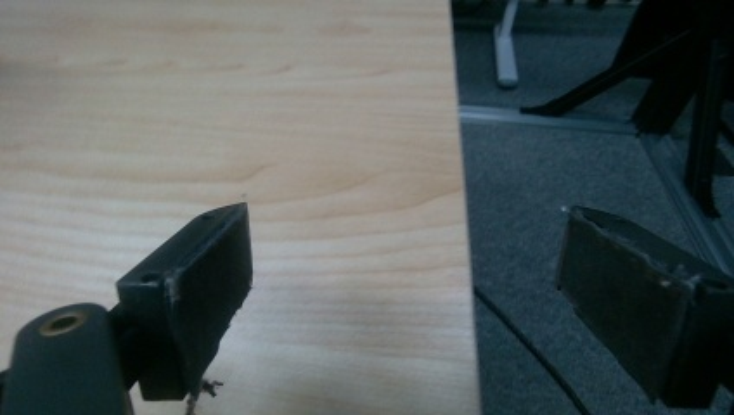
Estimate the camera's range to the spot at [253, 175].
approx. 17.9 cm
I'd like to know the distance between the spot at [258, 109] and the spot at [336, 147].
approx. 5.9 cm
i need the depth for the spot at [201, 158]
approx. 18.8 cm
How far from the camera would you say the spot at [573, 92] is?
approx. 110.8 cm
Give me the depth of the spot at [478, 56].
approx. 139.7 cm
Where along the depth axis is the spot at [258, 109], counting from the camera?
approx. 21.6 cm
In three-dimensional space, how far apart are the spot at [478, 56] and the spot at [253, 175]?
approx. 141.7 cm
